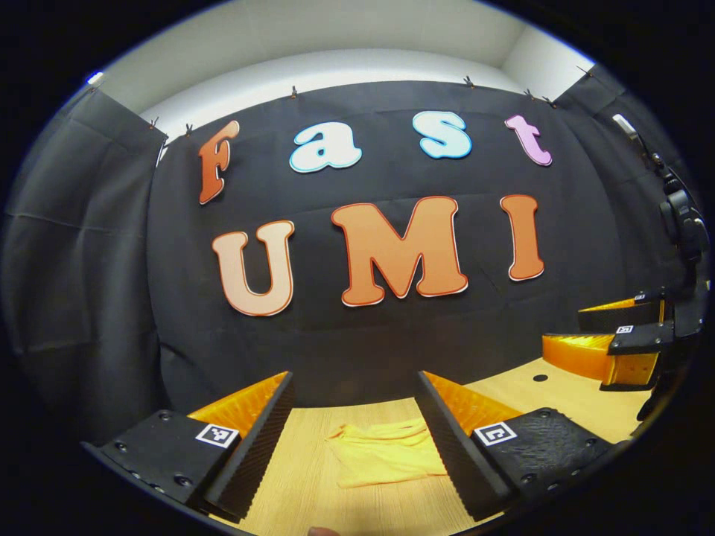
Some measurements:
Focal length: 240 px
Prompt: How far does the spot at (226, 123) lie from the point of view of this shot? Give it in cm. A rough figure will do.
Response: 73

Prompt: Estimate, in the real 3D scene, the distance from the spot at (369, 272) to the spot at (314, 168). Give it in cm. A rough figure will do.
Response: 41

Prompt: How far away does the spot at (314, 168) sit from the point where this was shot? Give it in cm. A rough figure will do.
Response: 69

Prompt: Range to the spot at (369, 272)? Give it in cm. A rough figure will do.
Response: 67

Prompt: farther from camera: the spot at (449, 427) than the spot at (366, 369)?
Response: no

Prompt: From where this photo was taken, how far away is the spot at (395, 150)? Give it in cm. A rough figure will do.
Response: 67

